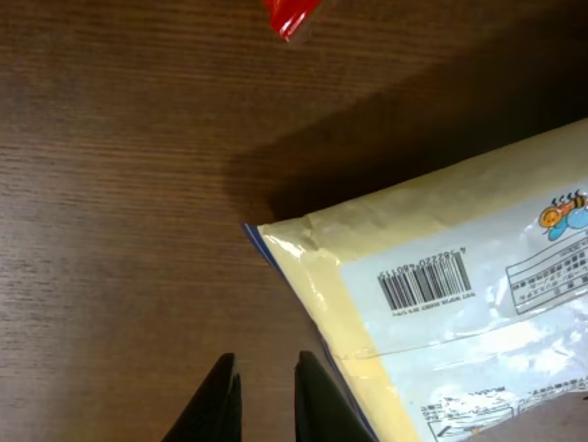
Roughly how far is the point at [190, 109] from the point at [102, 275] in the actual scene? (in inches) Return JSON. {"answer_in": 3.0}
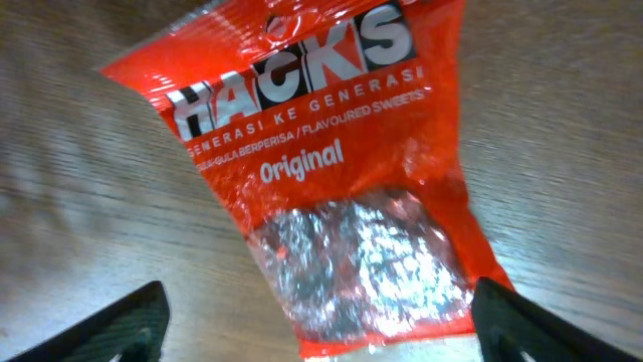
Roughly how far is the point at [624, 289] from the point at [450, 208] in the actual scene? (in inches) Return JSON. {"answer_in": 4.6}
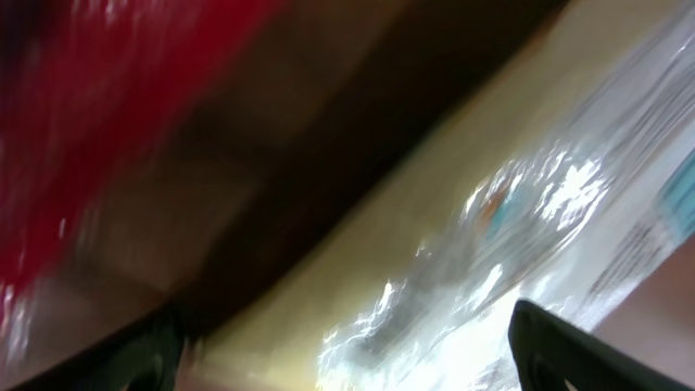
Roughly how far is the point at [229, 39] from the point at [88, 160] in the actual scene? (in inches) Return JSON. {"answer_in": 1.6}
